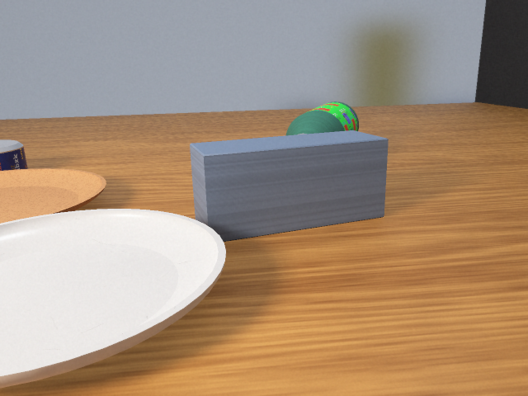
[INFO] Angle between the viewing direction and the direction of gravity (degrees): 73
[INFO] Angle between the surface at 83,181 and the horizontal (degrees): 29
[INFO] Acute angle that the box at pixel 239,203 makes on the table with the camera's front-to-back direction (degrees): 71
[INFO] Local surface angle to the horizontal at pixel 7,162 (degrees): 90
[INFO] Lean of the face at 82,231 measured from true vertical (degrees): 63
